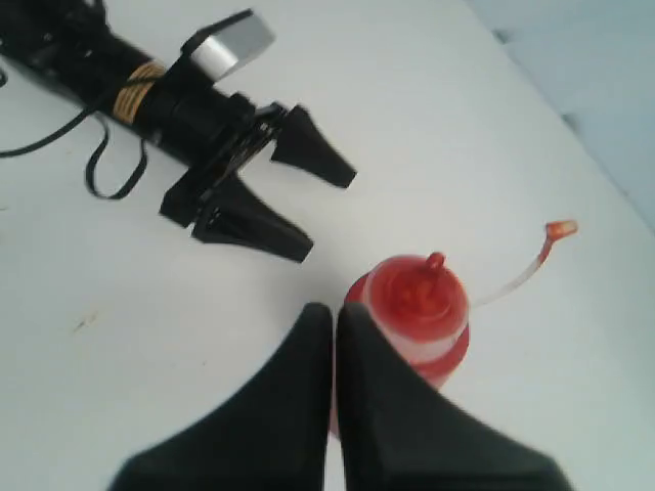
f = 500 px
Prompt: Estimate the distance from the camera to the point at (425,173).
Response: Roughly 54.7 centimeters from the viewpoint.

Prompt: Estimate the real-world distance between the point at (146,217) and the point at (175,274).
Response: My estimate is 7.0 centimeters.

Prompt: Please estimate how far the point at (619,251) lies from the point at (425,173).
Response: ~20.6 centimeters

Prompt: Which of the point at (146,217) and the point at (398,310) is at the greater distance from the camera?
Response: The point at (146,217) is deeper.

